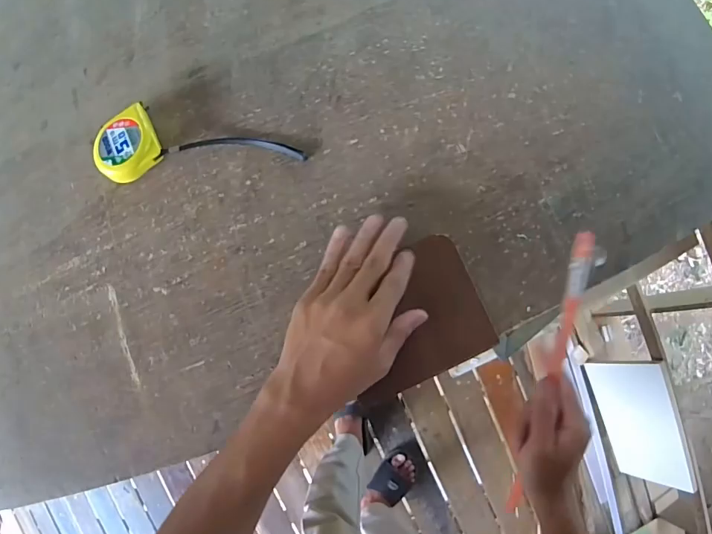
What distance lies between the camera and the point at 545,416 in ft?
1.10

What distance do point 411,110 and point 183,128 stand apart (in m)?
0.23

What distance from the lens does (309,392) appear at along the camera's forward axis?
0.32 meters

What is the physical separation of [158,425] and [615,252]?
18.56 inches

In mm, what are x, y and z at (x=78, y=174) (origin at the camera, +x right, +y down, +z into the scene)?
(-306, -94, 424)

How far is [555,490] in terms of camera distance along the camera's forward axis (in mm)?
321

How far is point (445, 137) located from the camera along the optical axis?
42.0 cm

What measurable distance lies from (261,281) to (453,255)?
17.3 centimetres

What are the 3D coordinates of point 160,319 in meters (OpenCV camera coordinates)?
(-0.184, 0.050, 0.399)

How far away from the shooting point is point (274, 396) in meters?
0.33

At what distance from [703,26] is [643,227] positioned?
0.36m

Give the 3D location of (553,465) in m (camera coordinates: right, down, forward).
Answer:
(0.155, 0.165, 0.323)

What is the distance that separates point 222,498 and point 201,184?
0.28 metres

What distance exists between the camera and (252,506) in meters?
0.30

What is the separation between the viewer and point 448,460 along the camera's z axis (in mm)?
1112

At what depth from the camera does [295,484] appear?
1.12m

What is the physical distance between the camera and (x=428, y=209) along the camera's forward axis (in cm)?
40.9
